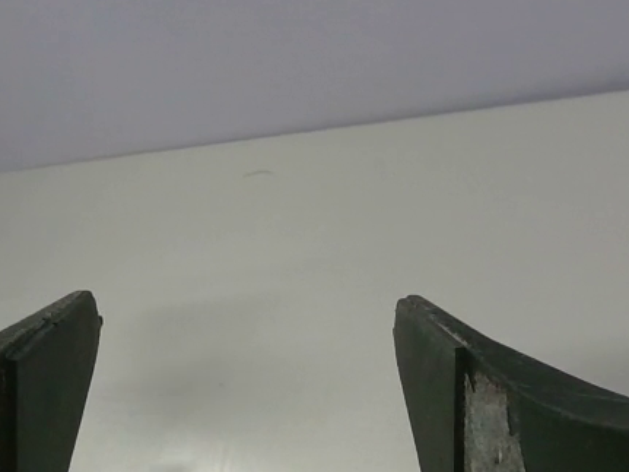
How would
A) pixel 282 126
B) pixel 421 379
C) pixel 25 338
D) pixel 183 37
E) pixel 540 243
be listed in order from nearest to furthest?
pixel 25 338, pixel 421 379, pixel 540 243, pixel 183 37, pixel 282 126

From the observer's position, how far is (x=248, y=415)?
0.47 metres

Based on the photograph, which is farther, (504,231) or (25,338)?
(504,231)

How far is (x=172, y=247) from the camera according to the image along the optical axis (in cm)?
62.3

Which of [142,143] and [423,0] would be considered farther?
[142,143]

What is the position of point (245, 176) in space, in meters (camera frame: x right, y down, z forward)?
(-0.083, -0.071, 0.681)

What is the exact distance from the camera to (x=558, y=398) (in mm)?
82

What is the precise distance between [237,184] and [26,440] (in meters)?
0.58

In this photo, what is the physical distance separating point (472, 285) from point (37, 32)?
54.7 centimetres

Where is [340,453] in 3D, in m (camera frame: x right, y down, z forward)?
(0.019, 0.164, 0.434)

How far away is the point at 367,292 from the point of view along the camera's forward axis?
0.53m

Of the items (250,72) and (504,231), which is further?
(250,72)

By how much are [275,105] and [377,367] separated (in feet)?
1.16

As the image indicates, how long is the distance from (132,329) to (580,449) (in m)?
0.54

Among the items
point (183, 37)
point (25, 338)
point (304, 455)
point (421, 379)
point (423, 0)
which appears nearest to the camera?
point (25, 338)

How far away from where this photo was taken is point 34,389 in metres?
0.10

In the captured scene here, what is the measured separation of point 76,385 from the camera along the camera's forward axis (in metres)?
0.13

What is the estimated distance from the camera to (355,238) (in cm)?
57.7

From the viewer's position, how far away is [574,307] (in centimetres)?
47.9

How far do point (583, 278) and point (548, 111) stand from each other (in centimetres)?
22.7

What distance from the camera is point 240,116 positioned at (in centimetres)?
70.5

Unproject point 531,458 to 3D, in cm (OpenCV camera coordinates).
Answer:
(2.9, 2.9, 7.8)

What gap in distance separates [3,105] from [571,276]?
68.9cm
